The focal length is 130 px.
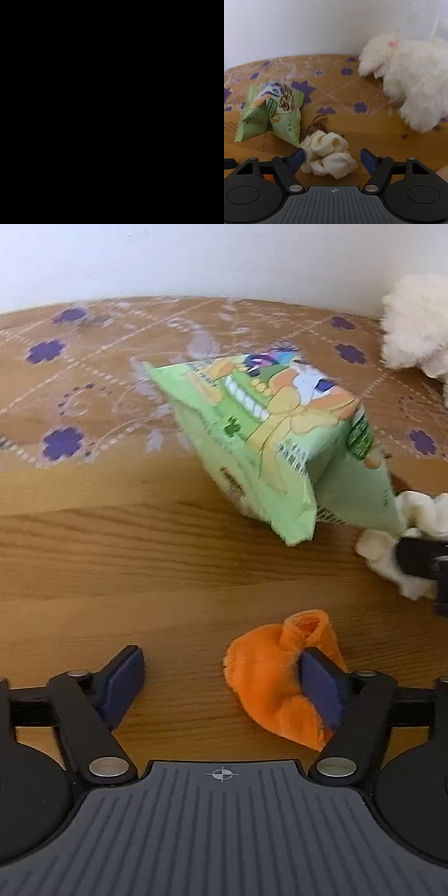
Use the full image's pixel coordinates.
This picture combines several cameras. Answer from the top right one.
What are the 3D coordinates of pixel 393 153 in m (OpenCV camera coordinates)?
(0.090, 0.063, 0.178)

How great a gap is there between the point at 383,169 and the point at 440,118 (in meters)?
0.149

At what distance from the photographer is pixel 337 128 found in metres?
0.204

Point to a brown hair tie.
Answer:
(317, 123)

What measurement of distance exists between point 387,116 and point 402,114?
0.028 meters

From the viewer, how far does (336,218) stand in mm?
36

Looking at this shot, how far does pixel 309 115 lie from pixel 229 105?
0.227 meters

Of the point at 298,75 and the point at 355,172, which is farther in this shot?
the point at 298,75

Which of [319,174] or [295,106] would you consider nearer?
[319,174]

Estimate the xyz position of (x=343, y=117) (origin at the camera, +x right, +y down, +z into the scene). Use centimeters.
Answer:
(1.2, 0.9, 21.6)

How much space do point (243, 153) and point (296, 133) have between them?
12.2 cm

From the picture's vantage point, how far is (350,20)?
25.3 centimetres

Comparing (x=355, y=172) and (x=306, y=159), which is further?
(x=355, y=172)

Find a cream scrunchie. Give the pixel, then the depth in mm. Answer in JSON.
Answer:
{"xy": [328, 151], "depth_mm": 134}

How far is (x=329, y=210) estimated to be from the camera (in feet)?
0.133

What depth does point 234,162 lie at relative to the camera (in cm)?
15.8

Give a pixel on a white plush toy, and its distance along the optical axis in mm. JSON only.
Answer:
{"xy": [414, 84], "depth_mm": 155}

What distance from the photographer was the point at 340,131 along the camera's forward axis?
20.1 cm

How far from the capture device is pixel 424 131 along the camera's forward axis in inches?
6.82

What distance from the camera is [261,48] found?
314mm
